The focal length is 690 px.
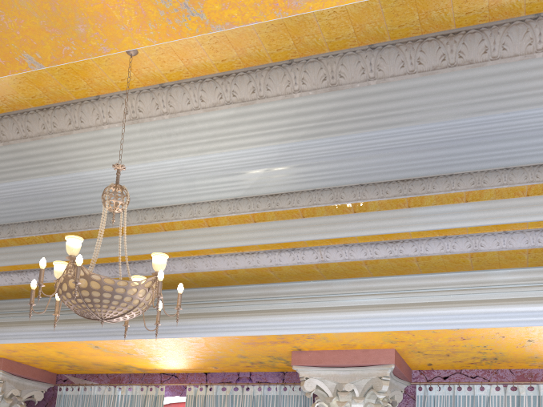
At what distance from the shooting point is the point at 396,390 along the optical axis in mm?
7131

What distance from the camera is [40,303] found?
7.59 metres

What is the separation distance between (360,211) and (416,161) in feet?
1.92

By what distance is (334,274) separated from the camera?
632 cm

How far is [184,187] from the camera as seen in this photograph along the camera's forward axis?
6.17 meters

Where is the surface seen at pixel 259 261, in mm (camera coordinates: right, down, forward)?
(-104, 518, 6205)

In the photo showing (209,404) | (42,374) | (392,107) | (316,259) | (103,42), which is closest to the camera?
(103,42)

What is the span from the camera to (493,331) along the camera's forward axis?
5726 millimetres

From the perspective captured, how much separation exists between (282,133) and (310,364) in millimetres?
2436

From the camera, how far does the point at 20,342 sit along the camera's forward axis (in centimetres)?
723

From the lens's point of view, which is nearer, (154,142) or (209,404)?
(154,142)

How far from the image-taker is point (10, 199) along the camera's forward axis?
6.74 meters

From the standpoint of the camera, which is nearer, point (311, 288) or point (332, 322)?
point (332, 322)

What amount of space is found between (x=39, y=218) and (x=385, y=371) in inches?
145

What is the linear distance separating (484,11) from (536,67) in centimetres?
51

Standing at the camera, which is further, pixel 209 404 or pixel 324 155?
pixel 209 404

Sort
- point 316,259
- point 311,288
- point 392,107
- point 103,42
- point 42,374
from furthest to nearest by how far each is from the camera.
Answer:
point 42,374
point 311,288
point 316,259
point 392,107
point 103,42

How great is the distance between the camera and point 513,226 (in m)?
5.38

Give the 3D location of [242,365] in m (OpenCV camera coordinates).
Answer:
(-0.34, 1.85, 7.73)

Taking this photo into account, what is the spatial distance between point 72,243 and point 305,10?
2.60 metres

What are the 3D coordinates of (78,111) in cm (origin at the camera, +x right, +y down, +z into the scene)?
(-163, -75, 609)

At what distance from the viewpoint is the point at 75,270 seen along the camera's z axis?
4391 millimetres

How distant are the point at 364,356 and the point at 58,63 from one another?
4711 millimetres
